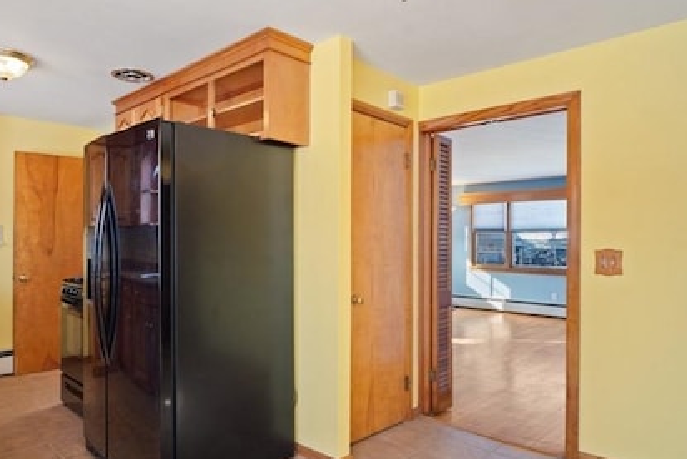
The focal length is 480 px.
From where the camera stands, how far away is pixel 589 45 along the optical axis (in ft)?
9.33

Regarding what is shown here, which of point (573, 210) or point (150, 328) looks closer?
point (150, 328)

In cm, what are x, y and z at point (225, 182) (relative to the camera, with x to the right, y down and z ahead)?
(-62, -24, 243)

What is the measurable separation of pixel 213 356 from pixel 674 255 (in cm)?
238

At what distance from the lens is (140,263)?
2.26 metres

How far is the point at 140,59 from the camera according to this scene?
2888 millimetres

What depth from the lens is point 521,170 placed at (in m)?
7.89

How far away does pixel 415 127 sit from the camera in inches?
138

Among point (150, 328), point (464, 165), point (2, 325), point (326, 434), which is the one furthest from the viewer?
point (464, 165)

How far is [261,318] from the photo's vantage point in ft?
8.46

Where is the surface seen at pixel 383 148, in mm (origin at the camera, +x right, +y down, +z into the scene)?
(250, -524, 3224)

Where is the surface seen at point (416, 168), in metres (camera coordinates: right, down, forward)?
(0.51, -0.42, 3.49)

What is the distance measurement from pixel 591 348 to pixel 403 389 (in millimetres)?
1209

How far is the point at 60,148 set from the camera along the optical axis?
175 inches

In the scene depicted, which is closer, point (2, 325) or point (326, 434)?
point (326, 434)

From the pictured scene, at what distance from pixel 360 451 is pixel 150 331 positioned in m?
1.47

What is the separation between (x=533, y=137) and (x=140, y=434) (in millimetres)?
4857

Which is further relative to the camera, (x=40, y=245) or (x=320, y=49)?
(x=40, y=245)

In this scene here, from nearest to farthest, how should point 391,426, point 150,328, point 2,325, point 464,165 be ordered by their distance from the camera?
point 150,328 → point 391,426 → point 2,325 → point 464,165

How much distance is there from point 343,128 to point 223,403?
5.23 feet

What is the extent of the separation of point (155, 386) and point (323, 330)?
94 cm

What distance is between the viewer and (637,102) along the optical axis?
268cm

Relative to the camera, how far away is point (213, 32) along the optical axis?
2.56 m
